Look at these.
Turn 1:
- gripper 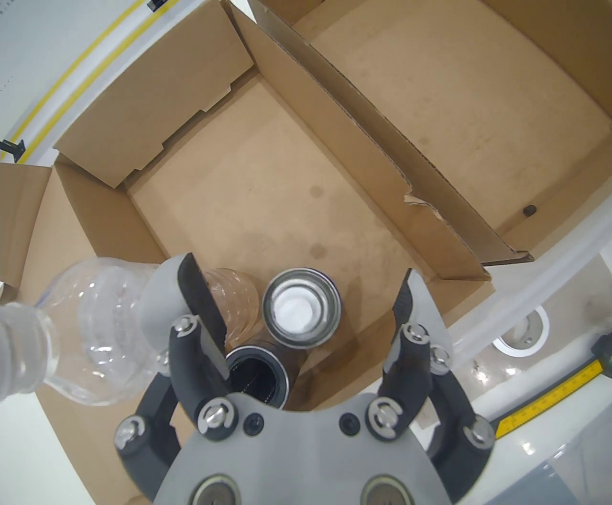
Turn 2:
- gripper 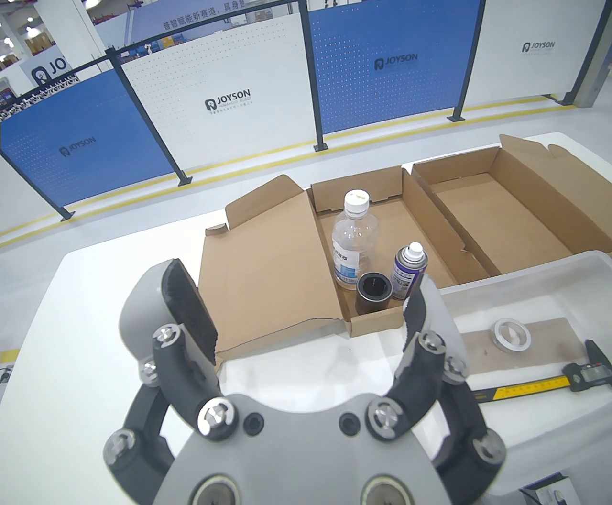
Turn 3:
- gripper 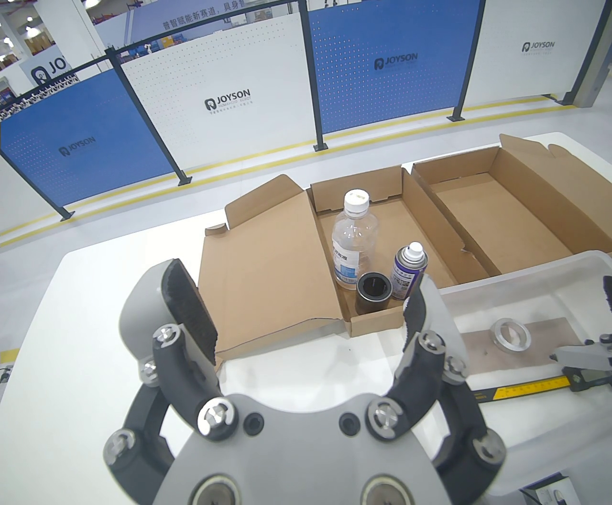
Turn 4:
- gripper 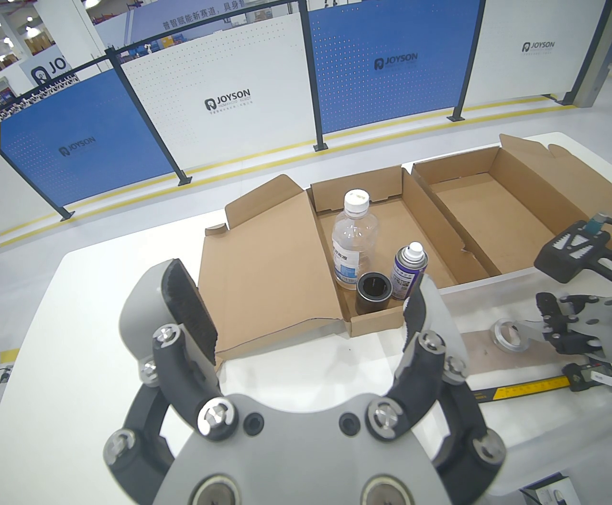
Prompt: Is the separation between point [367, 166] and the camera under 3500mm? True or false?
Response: true

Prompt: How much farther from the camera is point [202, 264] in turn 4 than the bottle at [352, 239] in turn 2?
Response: 195mm

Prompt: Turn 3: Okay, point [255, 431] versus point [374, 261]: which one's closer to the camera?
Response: point [255, 431]

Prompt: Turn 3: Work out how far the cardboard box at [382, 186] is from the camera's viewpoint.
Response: 506mm

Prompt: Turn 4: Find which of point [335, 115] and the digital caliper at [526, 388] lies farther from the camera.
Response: point [335, 115]

